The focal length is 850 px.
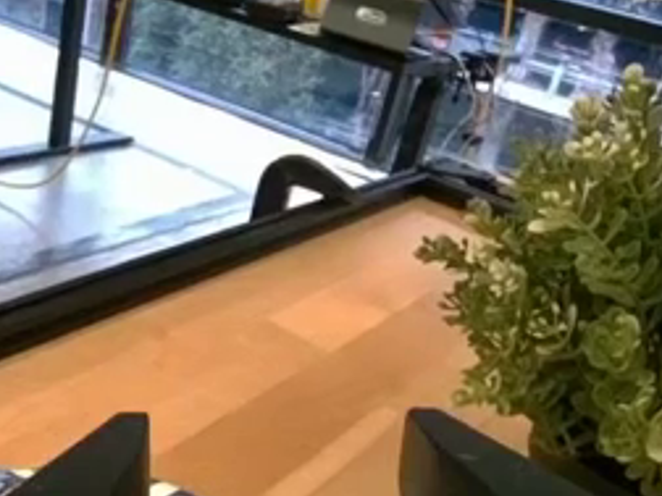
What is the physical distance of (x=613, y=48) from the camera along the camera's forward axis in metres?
3.079

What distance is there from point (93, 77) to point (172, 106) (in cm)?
35.6

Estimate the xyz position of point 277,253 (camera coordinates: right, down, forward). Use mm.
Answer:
(-39, 4, 582)

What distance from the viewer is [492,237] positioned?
31.3 centimetres

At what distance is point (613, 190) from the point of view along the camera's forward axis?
27.6 cm

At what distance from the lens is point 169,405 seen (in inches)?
15.31

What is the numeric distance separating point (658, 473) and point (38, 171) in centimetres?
272.8

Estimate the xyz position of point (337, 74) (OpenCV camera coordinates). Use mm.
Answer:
(9, -680, 3451)

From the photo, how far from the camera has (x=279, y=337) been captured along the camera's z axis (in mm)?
478

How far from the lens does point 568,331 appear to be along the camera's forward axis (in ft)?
0.879

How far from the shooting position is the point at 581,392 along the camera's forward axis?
0.267 metres

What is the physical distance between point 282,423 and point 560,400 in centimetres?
16.4

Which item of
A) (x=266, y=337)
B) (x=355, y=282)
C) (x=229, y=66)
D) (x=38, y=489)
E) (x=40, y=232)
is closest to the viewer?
(x=38, y=489)

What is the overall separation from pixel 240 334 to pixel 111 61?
3.229 m

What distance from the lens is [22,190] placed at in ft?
8.444

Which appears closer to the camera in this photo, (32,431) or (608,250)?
(608,250)

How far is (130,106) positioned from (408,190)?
9.898 ft

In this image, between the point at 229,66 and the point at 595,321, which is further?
the point at 229,66

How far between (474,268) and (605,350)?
0.067 meters

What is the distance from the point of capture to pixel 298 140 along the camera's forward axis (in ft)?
11.692

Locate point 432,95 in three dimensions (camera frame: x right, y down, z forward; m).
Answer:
(0.233, -0.366, 2.152)

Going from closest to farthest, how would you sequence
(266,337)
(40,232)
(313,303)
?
(266,337) → (313,303) → (40,232)

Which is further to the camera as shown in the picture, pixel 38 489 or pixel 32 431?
pixel 32 431
